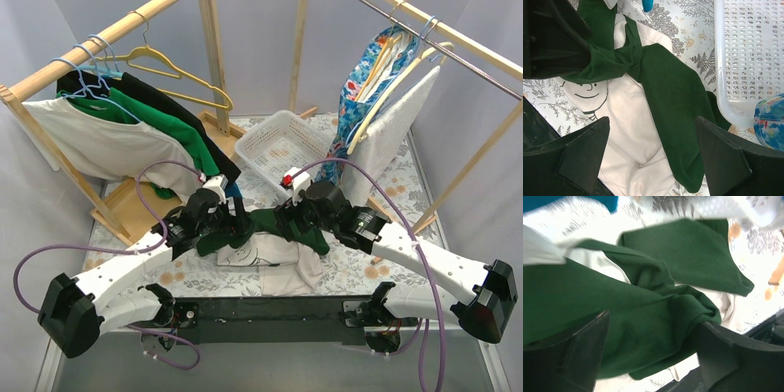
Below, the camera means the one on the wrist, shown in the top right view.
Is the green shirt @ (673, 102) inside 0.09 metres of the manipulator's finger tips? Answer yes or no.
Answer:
no
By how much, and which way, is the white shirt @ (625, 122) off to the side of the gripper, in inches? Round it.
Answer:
Roughly 2 inches left.
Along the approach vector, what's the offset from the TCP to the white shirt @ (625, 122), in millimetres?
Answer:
66 millimetres or so.
